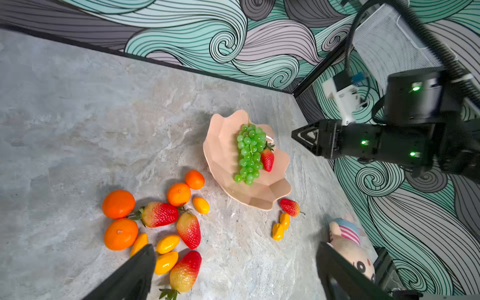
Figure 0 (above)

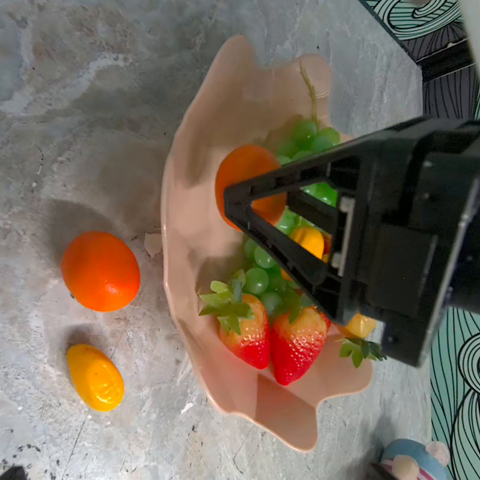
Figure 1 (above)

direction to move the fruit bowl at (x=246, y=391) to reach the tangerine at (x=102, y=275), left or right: left
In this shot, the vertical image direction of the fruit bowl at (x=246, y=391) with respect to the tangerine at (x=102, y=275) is down.
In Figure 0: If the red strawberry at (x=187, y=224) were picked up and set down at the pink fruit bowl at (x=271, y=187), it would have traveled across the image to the right.
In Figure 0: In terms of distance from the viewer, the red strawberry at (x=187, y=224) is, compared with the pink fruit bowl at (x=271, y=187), closer.
